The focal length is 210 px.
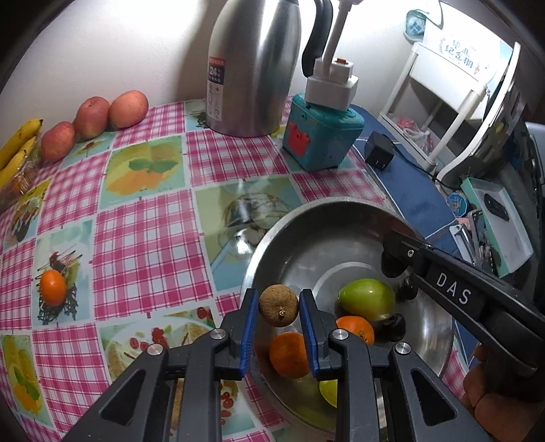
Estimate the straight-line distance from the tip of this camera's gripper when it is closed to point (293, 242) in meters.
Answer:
0.07

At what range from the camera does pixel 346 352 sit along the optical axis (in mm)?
62

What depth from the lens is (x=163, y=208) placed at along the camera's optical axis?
0.645ft

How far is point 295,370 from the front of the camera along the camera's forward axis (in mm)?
127

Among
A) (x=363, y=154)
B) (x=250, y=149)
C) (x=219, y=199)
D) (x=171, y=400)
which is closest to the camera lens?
(x=171, y=400)

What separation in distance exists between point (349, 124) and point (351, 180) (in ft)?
0.30

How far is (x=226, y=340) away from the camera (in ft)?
0.23

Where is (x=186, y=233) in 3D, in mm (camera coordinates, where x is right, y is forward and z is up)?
(-86, 189, 6)

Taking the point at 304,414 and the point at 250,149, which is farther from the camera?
the point at 250,149

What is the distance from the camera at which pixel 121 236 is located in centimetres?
17.1

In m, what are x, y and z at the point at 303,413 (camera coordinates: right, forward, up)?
(0.020, 0.111, -0.125)

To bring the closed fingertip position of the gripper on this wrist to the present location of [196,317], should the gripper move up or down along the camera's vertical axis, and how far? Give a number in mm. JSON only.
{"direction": "down", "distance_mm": 30}

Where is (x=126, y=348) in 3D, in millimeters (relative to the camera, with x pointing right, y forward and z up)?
(-127, 126, -93)

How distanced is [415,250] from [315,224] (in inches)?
3.98

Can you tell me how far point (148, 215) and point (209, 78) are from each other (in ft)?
0.65

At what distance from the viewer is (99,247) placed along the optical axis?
6.26 inches

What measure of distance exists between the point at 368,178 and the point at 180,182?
0.865ft

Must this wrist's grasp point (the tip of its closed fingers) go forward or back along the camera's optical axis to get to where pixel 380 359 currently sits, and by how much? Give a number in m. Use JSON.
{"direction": "back", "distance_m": 0.069}

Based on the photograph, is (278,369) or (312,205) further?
(312,205)

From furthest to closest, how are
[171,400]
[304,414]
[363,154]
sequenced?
[363,154], [304,414], [171,400]

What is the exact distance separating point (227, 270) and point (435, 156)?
1.744ft

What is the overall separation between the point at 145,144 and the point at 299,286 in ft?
0.92

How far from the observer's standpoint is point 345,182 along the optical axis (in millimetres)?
272

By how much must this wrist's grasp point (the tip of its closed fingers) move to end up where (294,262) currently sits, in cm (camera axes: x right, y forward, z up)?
(1.7, 6.2, 1.3)

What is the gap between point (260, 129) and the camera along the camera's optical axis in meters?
0.28

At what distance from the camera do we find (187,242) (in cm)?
18.5

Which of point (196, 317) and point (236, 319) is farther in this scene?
point (196, 317)
